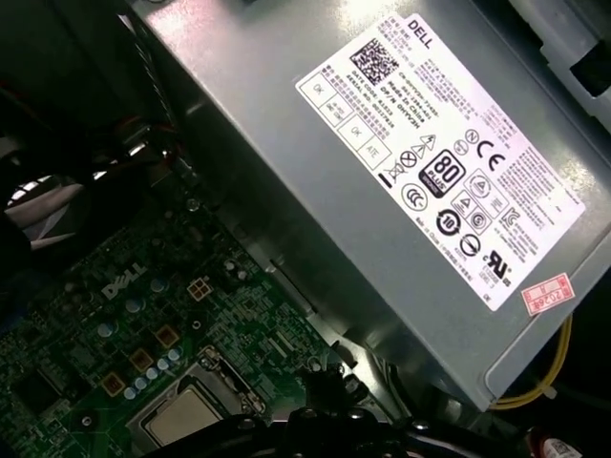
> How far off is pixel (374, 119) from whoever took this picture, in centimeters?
9.8 cm.
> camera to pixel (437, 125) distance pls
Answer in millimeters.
101 mm.
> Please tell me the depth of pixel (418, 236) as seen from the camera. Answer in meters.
0.096 m.
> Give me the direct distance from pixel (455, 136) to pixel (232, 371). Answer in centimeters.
17.7 cm.
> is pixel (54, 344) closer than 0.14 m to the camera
No.
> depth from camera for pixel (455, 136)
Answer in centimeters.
10.1 cm.
